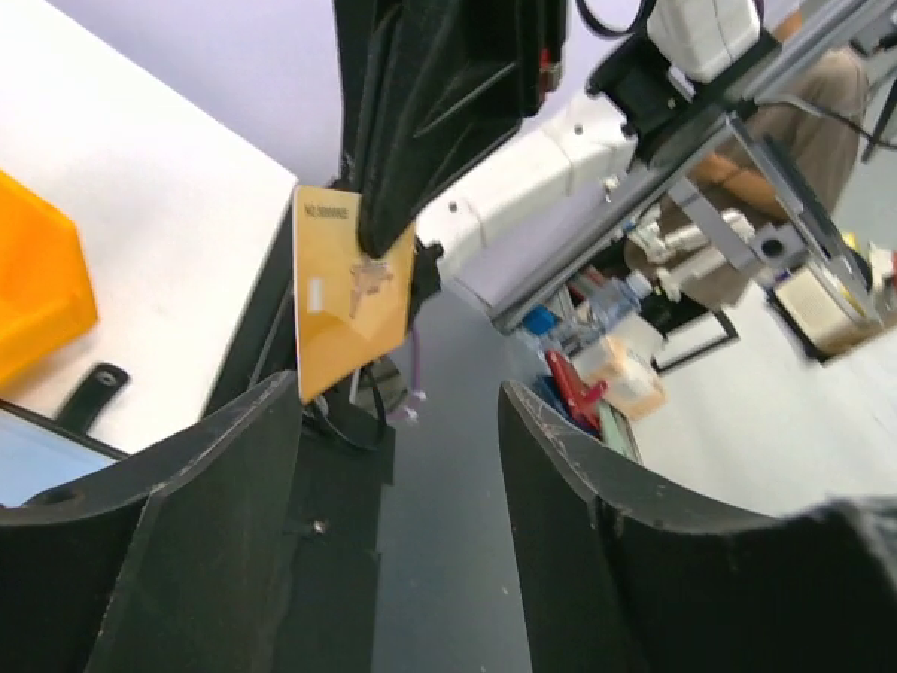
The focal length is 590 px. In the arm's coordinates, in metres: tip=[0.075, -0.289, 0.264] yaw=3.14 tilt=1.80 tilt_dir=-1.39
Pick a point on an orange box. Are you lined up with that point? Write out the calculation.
Orange box: pixel (3, 279)
Where the gripper would land if lowered vertically: below the picture
Error right in the picture: about -0.147 m
Error up in the picture: about 0.193 m
Picture right, in the arm's axes = (cos(yaw), sin(yaw)) = (cos(3.14), sin(3.14)) = (-1.000, 0.002)
Picture up, in the arm's axes = (-sin(yaw), cos(yaw)) = (-0.002, -1.000)
Move = error right * picture right + error up * picture up = -0.147 * (-1.000, 0.002) + 0.193 * (-0.002, -1.000) = (0.147, -0.193) m
New position = tip + move = (0.075, -0.289) + (0.147, -0.193) = (0.222, -0.482) m
Length of the move = sqrt(0.147^2 + (-0.193)^2) = 0.243 m
Lined up (within 0.02 m)? 0.243 >= 0.02, so no
